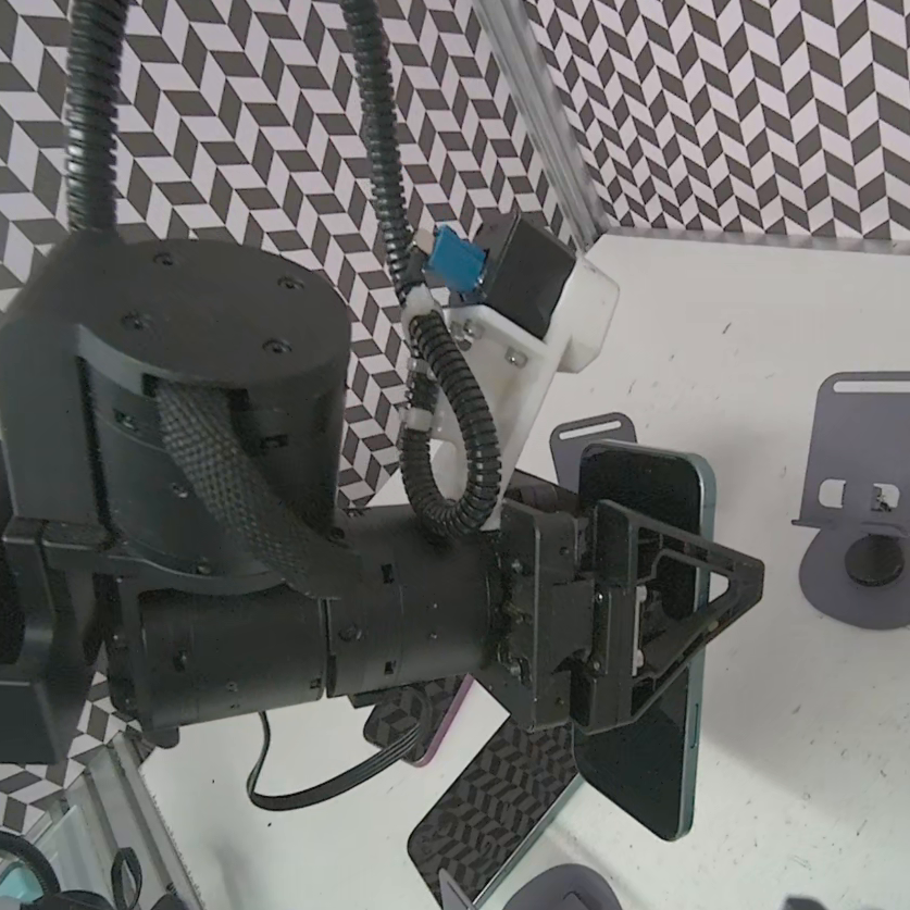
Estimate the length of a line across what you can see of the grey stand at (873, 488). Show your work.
Actual size ≈ 13.9 cm
Opposite edges: (867, 372), (881, 629)
Apparent size = √((881 - 867)² + (629 - 372)²) = 257 px
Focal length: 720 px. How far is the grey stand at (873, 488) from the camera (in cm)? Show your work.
Depth = focal length × actual size / apparent size = 720 × 13.9 / 257 = 38.9 cm
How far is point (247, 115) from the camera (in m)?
0.619
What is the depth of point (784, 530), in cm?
48.9
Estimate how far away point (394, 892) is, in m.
0.466
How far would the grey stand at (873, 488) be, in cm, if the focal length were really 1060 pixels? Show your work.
Depth = focal length × actual size / apparent size = 1060 × 13.9 / 257 = 57.3 cm
